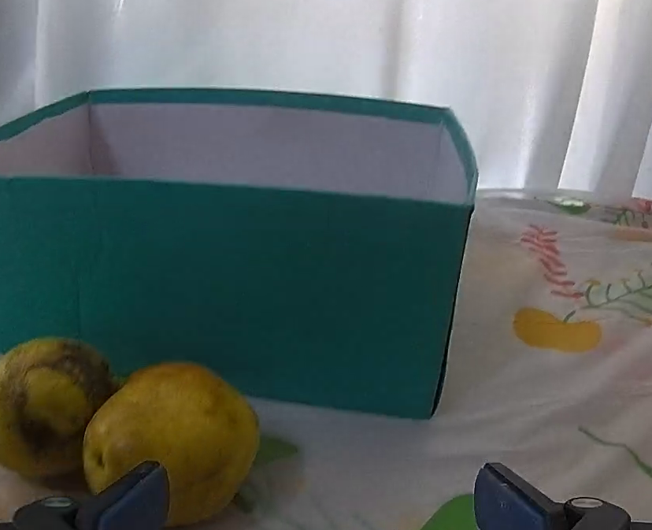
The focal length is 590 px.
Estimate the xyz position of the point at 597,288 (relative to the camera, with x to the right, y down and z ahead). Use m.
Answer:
(0.202, 0.014, 0.406)

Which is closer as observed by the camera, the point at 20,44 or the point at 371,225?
the point at 371,225

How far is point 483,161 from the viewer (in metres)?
0.55

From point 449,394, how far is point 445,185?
14.6cm

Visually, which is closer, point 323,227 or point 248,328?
point 323,227

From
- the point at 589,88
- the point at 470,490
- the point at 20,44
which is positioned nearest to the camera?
the point at 470,490

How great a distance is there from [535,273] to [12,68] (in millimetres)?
481

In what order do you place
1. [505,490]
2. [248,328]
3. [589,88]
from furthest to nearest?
[589,88] → [248,328] → [505,490]

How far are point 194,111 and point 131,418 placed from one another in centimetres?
30.1

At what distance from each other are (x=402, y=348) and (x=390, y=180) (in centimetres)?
20.2

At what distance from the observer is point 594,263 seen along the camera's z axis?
44.4 cm

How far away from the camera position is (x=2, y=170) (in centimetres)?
34.0

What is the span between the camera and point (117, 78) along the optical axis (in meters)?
0.48

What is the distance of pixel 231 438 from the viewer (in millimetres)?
201

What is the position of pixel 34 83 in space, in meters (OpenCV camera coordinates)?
(-0.264, -0.172, 0.474)

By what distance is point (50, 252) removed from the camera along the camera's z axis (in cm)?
25.9

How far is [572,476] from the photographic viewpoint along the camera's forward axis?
24.2 centimetres

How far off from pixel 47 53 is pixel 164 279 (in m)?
0.31

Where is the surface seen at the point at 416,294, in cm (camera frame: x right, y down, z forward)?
(3.8, 1.2, 24.5)

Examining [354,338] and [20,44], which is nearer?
[354,338]

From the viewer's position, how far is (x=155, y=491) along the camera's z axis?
11.0 centimetres

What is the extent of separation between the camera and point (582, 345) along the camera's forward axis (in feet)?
1.11

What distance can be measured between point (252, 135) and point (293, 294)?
0.717ft
